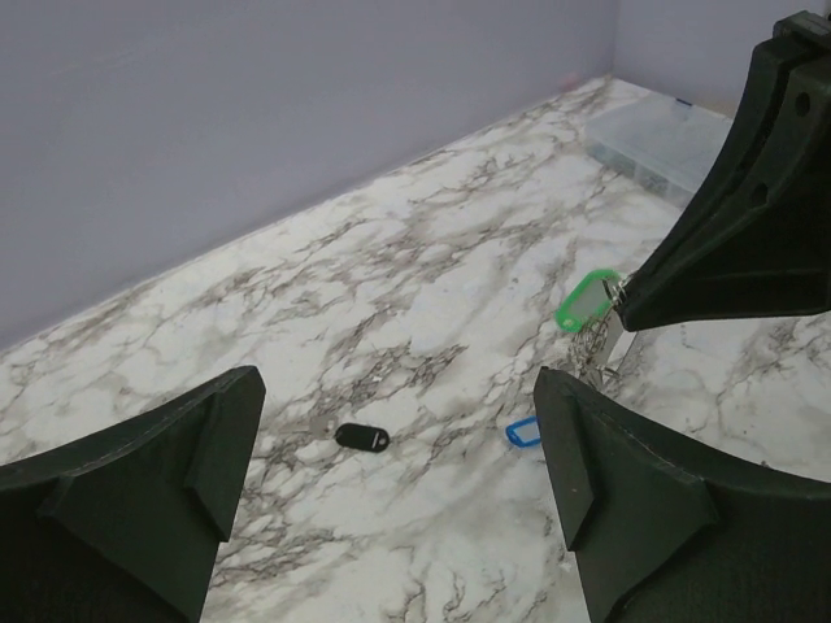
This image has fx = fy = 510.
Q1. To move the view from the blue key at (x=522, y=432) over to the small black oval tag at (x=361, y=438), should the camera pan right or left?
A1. Left

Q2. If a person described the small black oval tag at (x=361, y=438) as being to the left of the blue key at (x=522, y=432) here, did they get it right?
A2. Yes

